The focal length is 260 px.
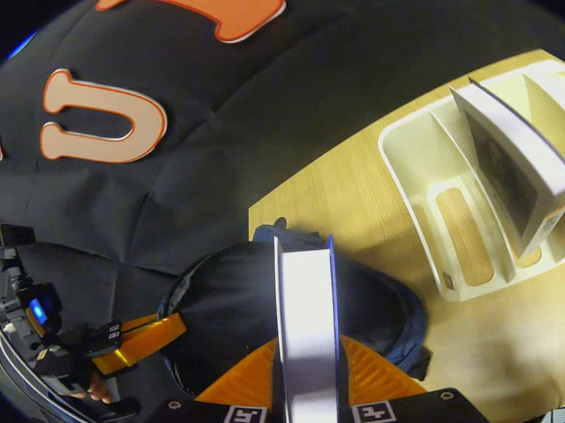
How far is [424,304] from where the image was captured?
1.085 ft

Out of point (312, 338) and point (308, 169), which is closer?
point (312, 338)

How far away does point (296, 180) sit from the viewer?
0.684m

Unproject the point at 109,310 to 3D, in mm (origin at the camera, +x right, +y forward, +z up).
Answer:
(-676, 724, -403)

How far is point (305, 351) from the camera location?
114 mm

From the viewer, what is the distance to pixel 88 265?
1.990 ft

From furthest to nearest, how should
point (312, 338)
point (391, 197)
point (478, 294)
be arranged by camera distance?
point (391, 197), point (478, 294), point (312, 338)

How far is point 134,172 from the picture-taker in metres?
0.519

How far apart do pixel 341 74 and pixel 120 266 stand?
0.843m

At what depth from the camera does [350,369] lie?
0.303 feet

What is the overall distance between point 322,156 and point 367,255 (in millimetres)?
321

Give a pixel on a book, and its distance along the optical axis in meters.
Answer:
(306,322), 0.122 meters

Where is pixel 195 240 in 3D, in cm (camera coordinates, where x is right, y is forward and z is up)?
(-27.5, 75.2, -9.9)

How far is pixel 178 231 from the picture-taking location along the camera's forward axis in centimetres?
69.7

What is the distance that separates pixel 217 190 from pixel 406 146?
483 mm

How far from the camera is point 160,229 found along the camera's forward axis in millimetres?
663

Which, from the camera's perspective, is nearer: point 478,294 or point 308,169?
point 478,294

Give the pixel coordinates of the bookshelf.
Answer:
[422,159]

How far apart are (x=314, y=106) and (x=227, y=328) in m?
0.473
